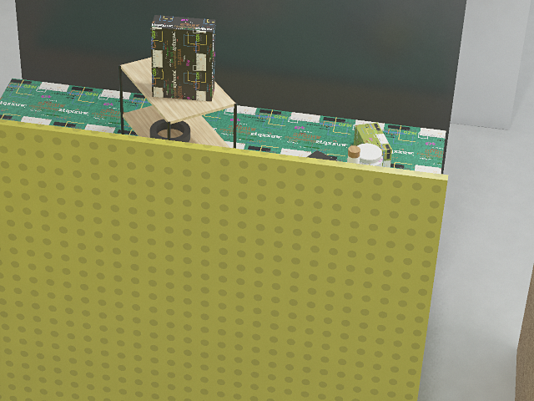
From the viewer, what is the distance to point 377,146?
3706mm

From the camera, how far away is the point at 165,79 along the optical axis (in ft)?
11.556

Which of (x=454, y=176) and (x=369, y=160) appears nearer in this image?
(x=369, y=160)

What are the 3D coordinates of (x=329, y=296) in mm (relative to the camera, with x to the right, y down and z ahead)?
(145, 225, 3257)

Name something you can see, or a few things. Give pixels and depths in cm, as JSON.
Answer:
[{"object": "box", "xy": [183, 58], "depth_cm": 347.8}]

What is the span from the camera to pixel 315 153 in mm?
3911

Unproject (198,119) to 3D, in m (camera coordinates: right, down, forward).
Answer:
(-0.183, -0.219, 3.757)

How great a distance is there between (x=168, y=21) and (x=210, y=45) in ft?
0.401

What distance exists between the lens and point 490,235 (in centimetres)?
497.7

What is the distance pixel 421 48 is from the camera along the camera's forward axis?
4.015 metres

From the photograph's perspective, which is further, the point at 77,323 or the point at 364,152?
the point at 364,152

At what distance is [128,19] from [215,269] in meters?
1.141

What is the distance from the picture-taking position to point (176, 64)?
137.47 inches

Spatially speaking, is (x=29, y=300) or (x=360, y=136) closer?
(x=29, y=300)

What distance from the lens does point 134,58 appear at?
420.2cm

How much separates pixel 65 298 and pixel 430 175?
973 mm

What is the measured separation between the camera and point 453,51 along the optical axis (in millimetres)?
4005

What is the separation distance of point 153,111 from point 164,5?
0.441 metres
